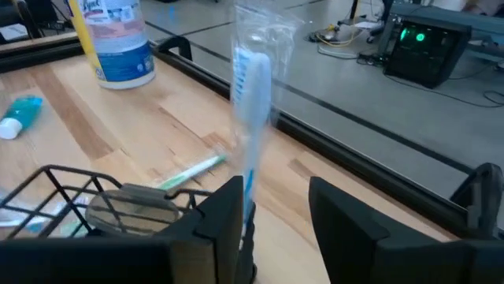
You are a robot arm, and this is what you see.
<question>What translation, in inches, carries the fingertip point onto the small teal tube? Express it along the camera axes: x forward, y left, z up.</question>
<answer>10.3, 13.8, 2.4</answer>
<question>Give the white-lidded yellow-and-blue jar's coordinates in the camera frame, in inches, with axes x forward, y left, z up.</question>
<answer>16.3, 8.6, 6.3</answer>
